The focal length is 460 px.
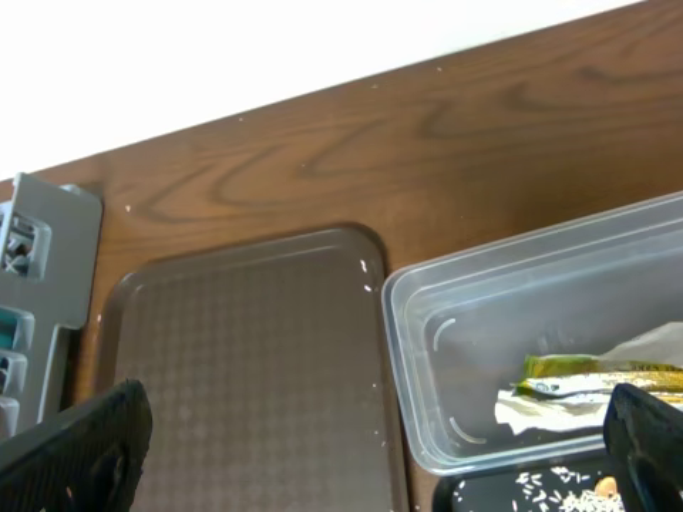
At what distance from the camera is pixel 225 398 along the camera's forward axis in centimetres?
43.1

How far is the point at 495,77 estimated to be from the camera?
466mm

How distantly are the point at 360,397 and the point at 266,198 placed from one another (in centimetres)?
23.2

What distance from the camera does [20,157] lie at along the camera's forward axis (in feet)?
1.994

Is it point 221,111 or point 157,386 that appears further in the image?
point 221,111

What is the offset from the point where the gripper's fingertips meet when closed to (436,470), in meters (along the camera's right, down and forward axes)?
(0.064, 0.125, 0.244)

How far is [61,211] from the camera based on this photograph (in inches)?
20.24

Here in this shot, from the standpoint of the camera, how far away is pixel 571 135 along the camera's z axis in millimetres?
417

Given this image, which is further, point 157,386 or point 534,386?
point 157,386

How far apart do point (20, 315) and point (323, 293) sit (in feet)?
0.955

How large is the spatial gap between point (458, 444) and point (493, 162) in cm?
25.4

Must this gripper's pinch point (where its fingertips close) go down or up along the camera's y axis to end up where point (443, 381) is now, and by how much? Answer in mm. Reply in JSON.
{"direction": "down", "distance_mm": 68}

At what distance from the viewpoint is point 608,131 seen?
1.332ft

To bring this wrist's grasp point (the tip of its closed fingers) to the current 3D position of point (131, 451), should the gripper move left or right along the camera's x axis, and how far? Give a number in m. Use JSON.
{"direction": "left", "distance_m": 0.047}

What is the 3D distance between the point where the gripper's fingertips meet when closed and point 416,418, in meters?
0.274

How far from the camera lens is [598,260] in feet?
1.168

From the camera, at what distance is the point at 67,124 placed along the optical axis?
1.837ft

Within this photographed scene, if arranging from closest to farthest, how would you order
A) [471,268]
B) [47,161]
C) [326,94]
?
[471,268], [326,94], [47,161]

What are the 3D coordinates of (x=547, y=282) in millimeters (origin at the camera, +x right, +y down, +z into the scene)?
(169, 21, 367)

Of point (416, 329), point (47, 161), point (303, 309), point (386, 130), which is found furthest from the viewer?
point (47, 161)

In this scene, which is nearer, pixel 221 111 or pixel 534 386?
pixel 534 386

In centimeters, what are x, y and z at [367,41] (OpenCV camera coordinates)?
(2.8, -22.4, 47.9)

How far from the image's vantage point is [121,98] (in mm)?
530

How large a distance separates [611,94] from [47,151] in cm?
65.2

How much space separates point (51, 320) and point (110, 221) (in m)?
0.136

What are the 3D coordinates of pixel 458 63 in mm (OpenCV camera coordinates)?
(127, -208, 488)

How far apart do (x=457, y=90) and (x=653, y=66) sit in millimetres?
185
